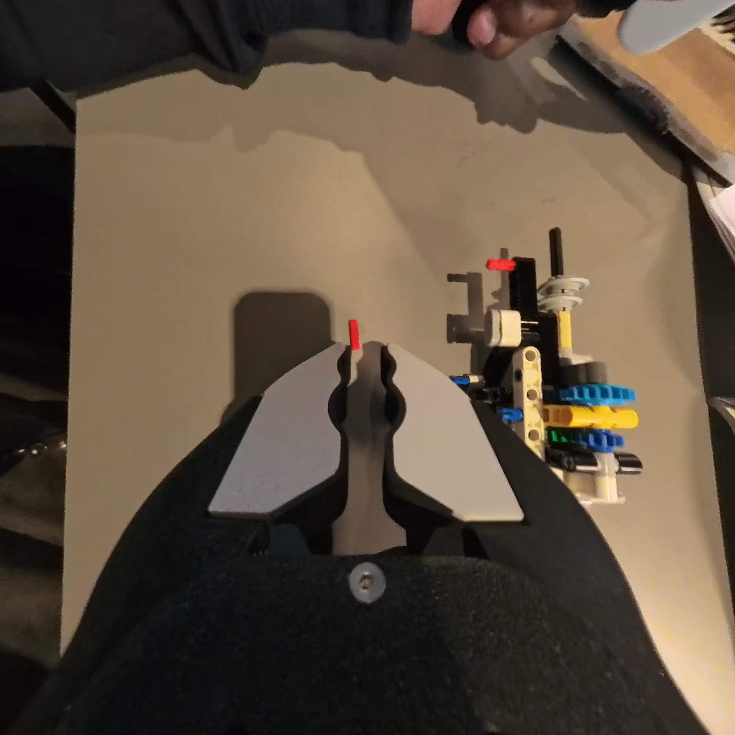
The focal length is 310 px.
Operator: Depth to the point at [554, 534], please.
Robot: 6.1 cm
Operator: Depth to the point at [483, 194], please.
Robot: 17.8 cm
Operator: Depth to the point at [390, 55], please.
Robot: 18.3 cm
